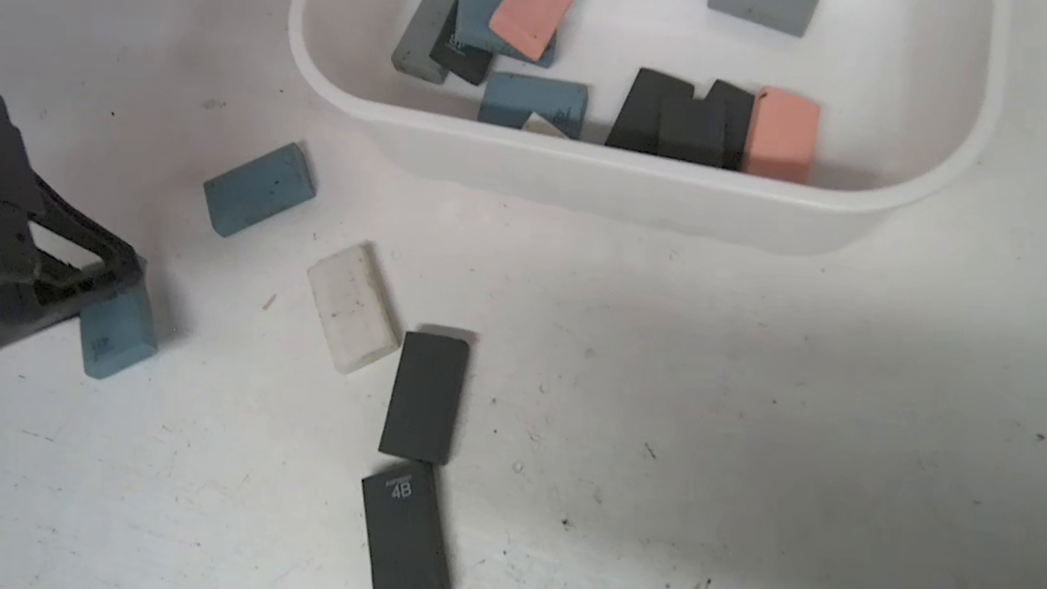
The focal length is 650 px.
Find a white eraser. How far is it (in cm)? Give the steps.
Pixel: (346, 289)
Edge pixels: (335, 254), (370, 363)
Span in the image = sqrt((370 - 335)**2 + (363 - 254)**2) = 114 px
Physical span ~ 4.7 cm
Distance from the camera = focal length * physical span / span in the image = 650 * 4.7 / 114 = 26.8 cm
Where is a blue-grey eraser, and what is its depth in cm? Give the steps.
Pixel: (262, 187)
Edge pixels: (209, 212), (308, 167)
Span in the image = sqrt((308 - 209)**2 + (212 - 167)**2) = 109 px
Physical span ~ 4.6 cm
Distance from the camera = focal length * physical span / span in the image = 650 * 4.6 / 109 = 27.4 cm
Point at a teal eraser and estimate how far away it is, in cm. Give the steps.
Pixel: (114, 325)
Edge pixels: (82, 349), (152, 317)
Span in the image = sqrt((152 - 82)**2 + (349 - 317)**2) = 77 px
Physical span ~ 3.0 cm
Distance from the camera = focal length * physical span / span in the image = 650 * 3.0 / 77 = 25.3 cm
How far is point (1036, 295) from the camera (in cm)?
24.2
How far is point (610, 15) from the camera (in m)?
0.306
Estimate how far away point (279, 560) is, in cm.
24.3
